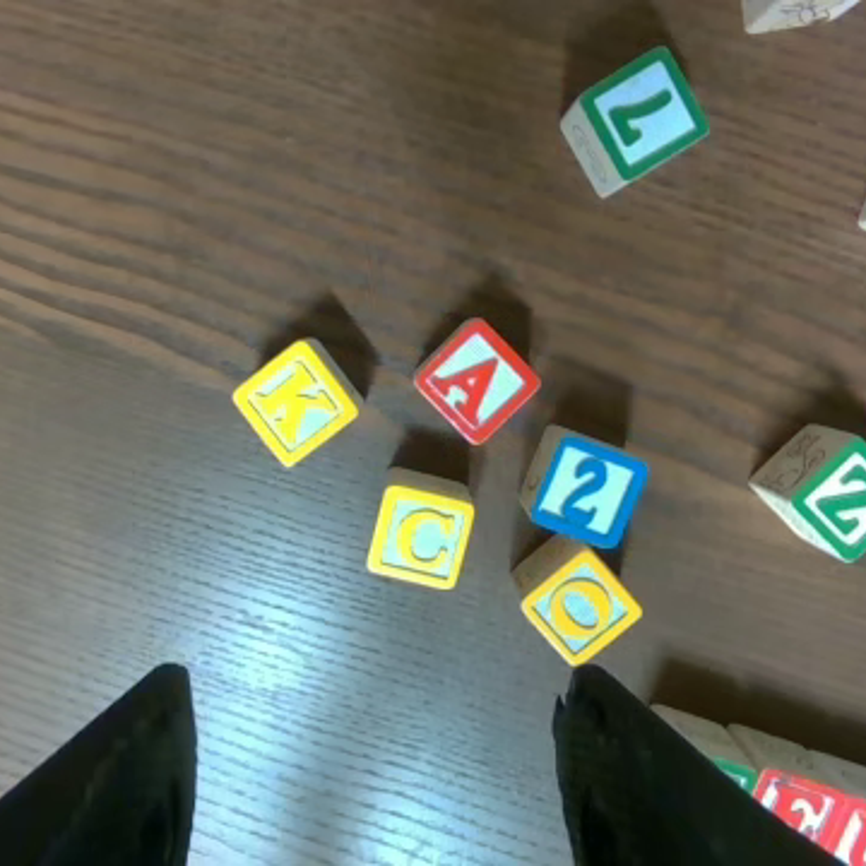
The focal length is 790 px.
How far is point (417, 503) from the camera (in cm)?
25.0
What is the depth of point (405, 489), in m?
0.250
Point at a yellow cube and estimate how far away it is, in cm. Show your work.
Location: (297, 400)
Opposite edges: (256, 432), (338, 370)
Size in the image = sqrt((338 - 256)^2 + (432 - 370)^2) = 103 px
True size ≈ 3.3 cm
Distance = focal length * true size / size in the image = 790 * 3.3 / 103 = 25.3 cm
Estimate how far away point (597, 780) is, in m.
0.079
